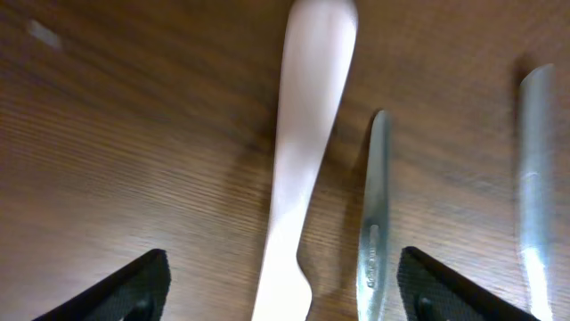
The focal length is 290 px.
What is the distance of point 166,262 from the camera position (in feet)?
0.31

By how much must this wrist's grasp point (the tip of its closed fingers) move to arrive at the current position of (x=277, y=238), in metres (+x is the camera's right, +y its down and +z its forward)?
(-0.002, -0.004, 0.016)

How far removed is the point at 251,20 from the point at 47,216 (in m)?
0.12

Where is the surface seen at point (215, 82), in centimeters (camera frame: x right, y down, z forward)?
(-2.5, -2.8, 10.3)

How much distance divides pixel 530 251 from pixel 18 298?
0.717ft

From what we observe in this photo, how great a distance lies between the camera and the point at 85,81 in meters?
0.11

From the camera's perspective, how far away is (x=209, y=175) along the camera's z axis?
11.1cm

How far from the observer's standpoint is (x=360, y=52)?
0.10 meters

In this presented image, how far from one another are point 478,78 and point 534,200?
50 mm

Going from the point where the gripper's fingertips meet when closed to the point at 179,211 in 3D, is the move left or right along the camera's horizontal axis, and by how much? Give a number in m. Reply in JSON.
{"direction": "left", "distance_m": 0.042}

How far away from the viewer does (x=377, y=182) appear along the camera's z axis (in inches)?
4.20

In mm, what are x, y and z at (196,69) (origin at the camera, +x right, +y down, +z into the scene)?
(-32, -33, 102)

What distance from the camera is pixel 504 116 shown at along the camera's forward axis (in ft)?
0.32

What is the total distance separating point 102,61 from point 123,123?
0.91 inches

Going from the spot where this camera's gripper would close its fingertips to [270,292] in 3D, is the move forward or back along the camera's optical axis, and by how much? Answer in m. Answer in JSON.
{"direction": "forward", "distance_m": 0.024}

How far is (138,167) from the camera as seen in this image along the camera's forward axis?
112 mm

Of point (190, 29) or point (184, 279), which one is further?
point (184, 279)

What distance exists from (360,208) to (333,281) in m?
0.03

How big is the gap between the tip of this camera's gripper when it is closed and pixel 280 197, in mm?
23

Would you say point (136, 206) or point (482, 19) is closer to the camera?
point (482, 19)

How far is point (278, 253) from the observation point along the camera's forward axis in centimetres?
11.4

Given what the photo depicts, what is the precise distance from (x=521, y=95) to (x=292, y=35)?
0.08 meters

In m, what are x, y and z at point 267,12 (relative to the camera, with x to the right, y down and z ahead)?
(-0.006, -0.050, 0.096)

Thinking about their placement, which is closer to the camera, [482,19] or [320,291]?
[482,19]

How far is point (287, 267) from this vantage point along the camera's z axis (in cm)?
11.5
